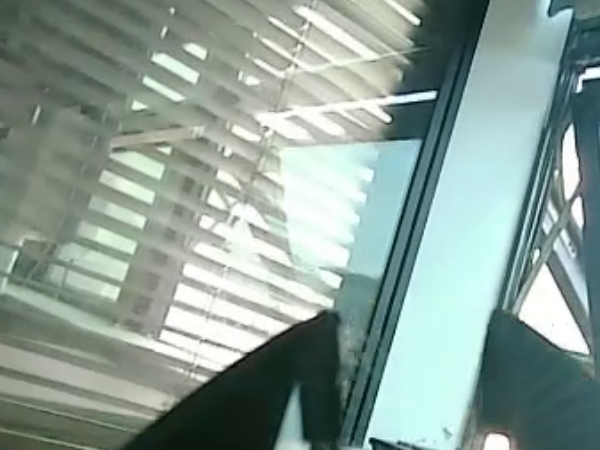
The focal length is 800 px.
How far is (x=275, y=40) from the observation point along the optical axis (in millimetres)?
796

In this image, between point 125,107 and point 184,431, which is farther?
point 125,107

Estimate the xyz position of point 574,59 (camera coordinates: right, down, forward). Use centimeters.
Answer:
(34.5, -20.9, 97.4)

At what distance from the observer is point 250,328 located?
80.4 cm

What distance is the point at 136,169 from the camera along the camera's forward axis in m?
0.732

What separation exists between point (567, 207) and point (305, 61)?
0.423 meters

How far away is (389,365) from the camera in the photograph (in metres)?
0.849

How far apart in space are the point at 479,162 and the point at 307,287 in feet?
0.848

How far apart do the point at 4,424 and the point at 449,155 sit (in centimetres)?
51.0

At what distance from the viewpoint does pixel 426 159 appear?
2.882 feet

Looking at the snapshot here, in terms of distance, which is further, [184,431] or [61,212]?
[61,212]

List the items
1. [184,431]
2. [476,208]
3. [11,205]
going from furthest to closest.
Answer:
1. [476,208]
2. [11,205]
3. [184,431]

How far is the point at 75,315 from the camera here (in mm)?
715

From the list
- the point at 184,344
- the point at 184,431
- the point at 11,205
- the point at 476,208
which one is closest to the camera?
the point at 184,431

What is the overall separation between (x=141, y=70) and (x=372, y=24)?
0.872ft

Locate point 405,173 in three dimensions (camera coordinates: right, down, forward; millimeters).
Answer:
(115, -56, 872)

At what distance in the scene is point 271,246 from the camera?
0.811 metres

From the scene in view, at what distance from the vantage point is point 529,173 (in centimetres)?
97.2

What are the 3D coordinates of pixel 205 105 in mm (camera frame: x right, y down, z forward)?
(-87, -111, 760)

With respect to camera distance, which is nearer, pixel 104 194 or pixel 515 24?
pixel 104 194

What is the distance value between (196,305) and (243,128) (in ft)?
0.565

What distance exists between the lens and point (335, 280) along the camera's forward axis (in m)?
0.855

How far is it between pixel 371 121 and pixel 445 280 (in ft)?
0.649
